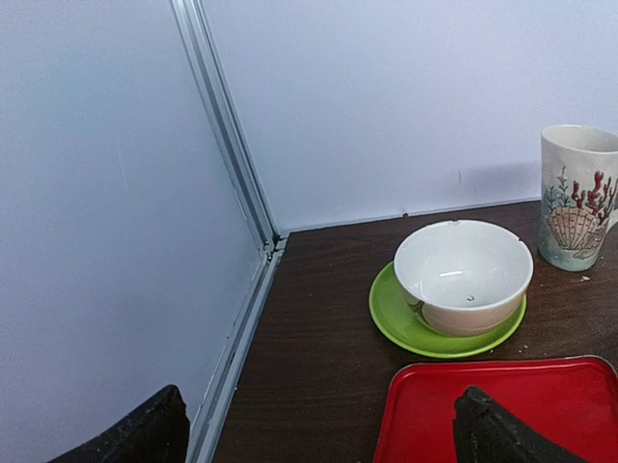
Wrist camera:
Prompt: quick one: does the glossy bowl seen at (x=462, y=270) move right or left to get to the red tray seen at (x=565, y=397)?
Response: right

Prompt: which way does the glossy bowl seen at (x=462, y=270) move in the image to get to the red tray seen at (x=565, y=397), up or down?
Response: down

Prompt: compared to the glossy bowl seen at (x=462, y=270), is the red tray seen at (x=565, y=397) farther from or closer to the camera?
Response: closer

